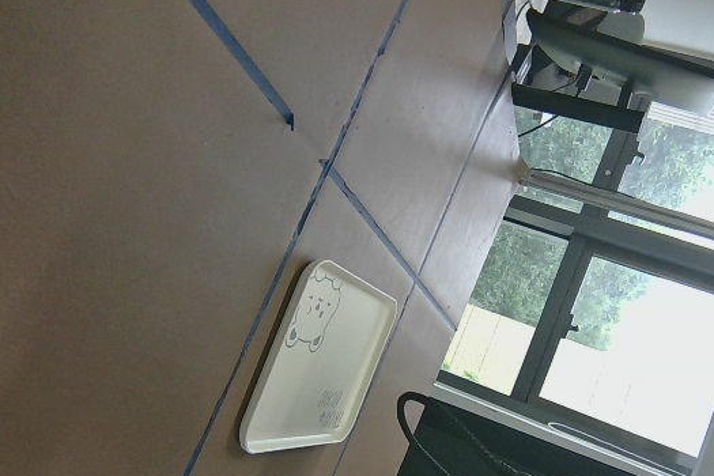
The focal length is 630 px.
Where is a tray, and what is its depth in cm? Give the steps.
Position in the image: (336, 324)
Endpoints: (287, 447), (356, 277)
Size in the image = sqrt((356 - 287)**2 + (447 - 277)**2) = 183 px
Actual size ~ 22.4 cm
Distance from the camera = focal length * actual size / size in the image = 630 * 22.4 / 183 = 77.1 cm
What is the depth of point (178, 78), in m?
0.414
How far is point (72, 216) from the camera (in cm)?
37.4
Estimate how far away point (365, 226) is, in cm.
76.3
